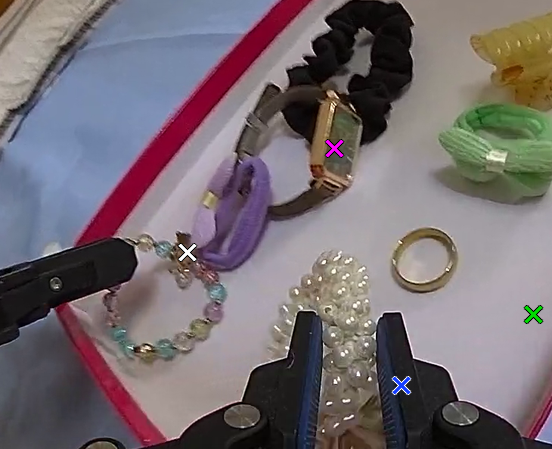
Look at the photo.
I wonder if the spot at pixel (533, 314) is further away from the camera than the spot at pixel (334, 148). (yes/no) no
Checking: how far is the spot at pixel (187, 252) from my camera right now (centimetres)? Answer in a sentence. The range from the camera to the spot at pixel (187, 252) is 20.7 cm.
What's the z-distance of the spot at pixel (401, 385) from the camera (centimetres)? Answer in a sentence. The spot at pixel (401, 385) lies at roughly 8.7 cm from the camera.
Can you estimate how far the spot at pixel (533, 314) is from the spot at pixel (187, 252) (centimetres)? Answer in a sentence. As the crow flies, the spot at pixel (187, 252) to the spot at pixel (533, 314) is 14.4 cm.
